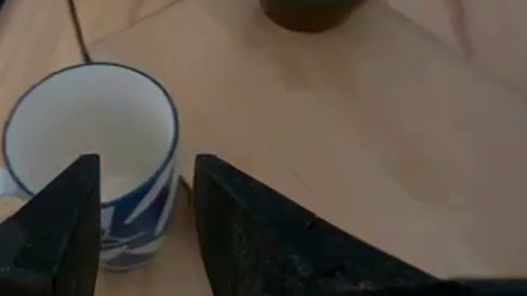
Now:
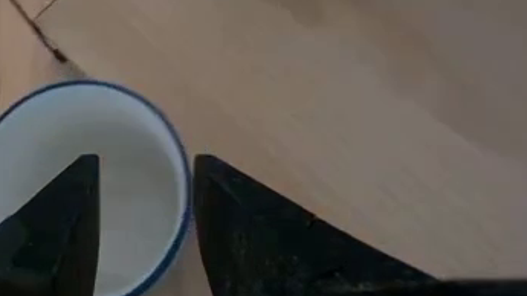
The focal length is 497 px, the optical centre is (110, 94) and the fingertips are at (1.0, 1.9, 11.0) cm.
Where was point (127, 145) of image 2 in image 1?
[131, 133]
